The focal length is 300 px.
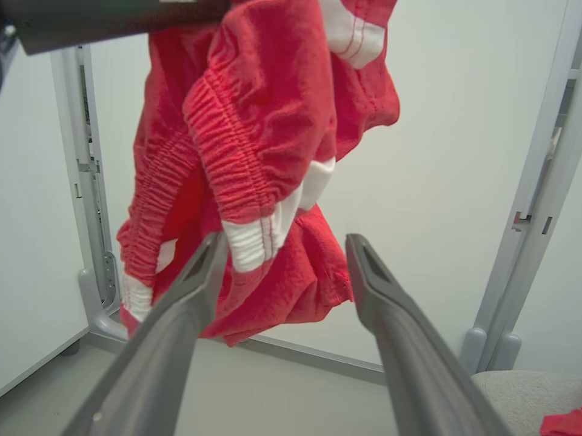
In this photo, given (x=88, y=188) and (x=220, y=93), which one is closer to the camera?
(x=220, y=93)

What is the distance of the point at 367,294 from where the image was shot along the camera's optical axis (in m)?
0.082

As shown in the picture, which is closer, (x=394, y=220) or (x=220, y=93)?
(x=220, y=93)

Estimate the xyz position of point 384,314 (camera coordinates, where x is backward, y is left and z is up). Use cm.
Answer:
(-7.5, -2.4, -2.5)

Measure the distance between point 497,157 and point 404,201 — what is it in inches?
7.18

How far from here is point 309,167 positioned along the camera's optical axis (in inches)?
4.66

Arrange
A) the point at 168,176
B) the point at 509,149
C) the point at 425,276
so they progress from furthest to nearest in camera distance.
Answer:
1. the point at 425,276
2. the point at 509,149
3. the point at 168,176

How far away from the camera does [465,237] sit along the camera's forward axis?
631 millimetres

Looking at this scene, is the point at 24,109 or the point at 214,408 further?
the point at 214,408

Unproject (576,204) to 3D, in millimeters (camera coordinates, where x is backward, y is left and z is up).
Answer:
(-564, -537, 26)

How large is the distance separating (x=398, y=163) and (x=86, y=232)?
796 millimetres

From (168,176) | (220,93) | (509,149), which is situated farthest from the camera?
(509,149)

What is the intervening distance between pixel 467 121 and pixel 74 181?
888mm

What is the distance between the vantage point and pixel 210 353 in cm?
85.8

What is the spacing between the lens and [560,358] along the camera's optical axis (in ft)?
2.084

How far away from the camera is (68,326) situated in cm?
73.1

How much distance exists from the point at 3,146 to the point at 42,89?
15.4cm

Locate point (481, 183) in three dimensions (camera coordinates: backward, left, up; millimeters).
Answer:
(-601, -373, 67)

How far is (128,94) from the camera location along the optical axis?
0.733 meters

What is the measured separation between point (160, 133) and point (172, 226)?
4.3 cm

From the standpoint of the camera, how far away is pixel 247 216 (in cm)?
10.6

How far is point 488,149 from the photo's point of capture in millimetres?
582
